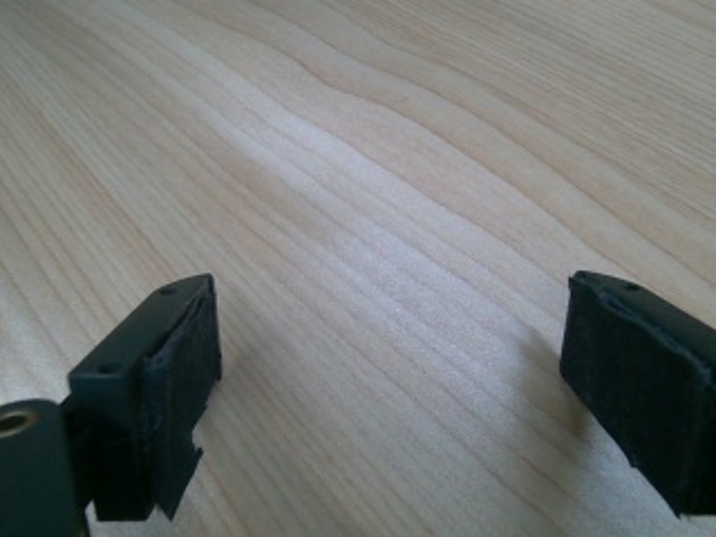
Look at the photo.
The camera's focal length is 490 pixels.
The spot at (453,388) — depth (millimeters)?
It's roughly 102 mm from the lens.
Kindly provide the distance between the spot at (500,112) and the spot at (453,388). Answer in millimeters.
Best guess: 84 mm.
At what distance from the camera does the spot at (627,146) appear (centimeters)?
Maybe 13.7 cm.
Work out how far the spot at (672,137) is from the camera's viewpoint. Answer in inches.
5.5 in, roughly.
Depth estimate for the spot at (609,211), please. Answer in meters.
About 0.125 m.
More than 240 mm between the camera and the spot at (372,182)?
No
